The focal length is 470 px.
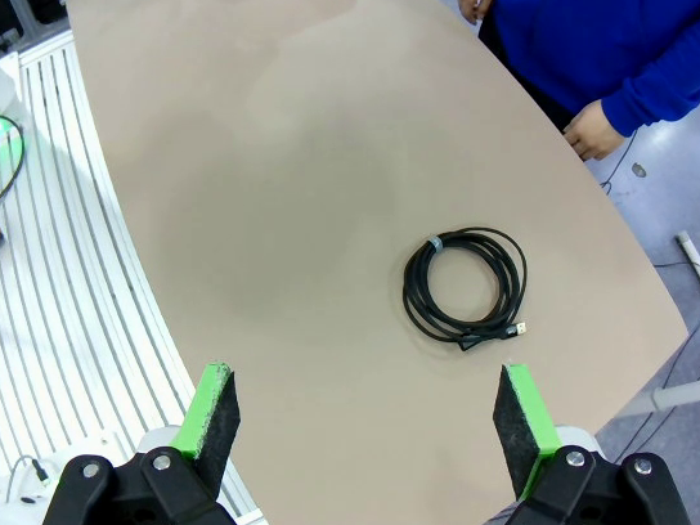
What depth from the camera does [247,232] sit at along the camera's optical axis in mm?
519

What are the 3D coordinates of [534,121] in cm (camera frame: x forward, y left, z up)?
(63.5, -27.5, 21.0)

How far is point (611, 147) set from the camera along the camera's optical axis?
684 mm

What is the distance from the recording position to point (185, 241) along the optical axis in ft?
1.662

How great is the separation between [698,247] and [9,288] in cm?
239.0

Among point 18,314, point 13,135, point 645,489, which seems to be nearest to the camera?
point 645,489

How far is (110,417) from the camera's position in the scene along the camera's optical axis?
55.4 centimetres

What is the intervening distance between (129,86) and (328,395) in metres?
0.498

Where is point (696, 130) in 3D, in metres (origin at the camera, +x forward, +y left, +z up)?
(1.996, -1.928, 0.735)

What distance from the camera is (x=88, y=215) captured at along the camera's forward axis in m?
0.658

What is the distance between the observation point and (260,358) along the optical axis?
1.542ft

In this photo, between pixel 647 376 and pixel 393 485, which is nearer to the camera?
pixel 393 485

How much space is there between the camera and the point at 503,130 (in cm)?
62.0

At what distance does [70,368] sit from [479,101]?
70.9 centimetres

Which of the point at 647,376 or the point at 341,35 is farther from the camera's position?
the point at 341,35

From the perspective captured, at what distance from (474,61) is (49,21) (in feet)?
6.697

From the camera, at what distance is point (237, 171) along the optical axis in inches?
21.49

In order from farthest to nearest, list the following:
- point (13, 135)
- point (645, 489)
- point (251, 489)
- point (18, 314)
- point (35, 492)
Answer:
point (13, 135) > point (18, 314) > point (35, 492) > point (251, 489) > point (645, 489)

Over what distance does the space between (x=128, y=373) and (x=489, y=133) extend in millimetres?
605

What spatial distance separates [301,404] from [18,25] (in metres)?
2.161

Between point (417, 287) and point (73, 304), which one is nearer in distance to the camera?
point (417, 287)

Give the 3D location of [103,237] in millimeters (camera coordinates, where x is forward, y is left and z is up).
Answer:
(648, 380, 39)

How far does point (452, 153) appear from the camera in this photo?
1.941ft
